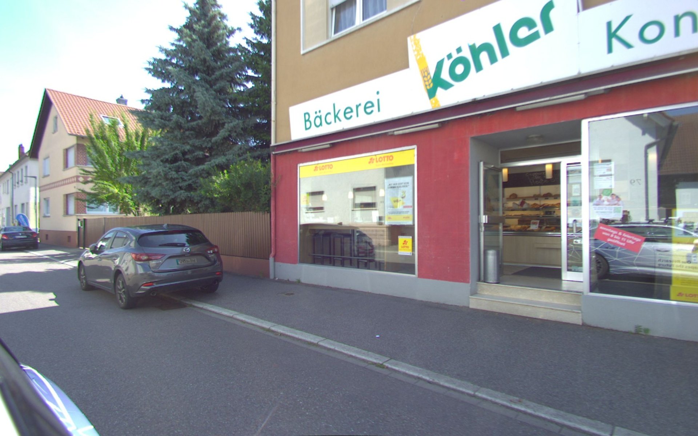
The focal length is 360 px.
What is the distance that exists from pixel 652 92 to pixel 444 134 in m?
2.64

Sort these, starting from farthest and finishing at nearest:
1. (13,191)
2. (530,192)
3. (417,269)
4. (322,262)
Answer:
1. (13,191)
2. (530,192)
3. (322,262)
4. (417,269)

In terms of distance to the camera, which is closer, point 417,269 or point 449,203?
point 449,203

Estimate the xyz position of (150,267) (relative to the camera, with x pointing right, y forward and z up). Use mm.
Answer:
(-3284, 6172, -845)

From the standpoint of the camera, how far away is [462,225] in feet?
19.1

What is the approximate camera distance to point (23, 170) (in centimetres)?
3227

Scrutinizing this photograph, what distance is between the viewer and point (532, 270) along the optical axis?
274 inches

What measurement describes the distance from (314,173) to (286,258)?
2.14 meters

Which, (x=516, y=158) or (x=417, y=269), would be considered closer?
(x=516, y=158)

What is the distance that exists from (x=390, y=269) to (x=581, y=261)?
389 centimetres

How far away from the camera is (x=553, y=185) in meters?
9.84

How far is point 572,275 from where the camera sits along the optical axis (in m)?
6.02

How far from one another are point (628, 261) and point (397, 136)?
387cm

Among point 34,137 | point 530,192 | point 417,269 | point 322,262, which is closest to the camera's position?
point 417,269

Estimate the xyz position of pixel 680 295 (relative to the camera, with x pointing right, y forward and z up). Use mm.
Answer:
(3953, 4256, -903)

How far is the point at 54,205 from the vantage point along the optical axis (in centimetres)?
2449

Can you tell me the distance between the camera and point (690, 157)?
25.0 ft

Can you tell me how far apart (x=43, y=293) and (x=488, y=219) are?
9.31m

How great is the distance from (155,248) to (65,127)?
20.3 metres

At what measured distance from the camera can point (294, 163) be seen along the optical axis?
335 inches

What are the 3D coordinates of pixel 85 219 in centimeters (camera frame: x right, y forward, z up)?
(-1539, 2167, -15)

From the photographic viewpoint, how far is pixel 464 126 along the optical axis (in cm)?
581

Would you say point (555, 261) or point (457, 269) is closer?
point (457, 269)
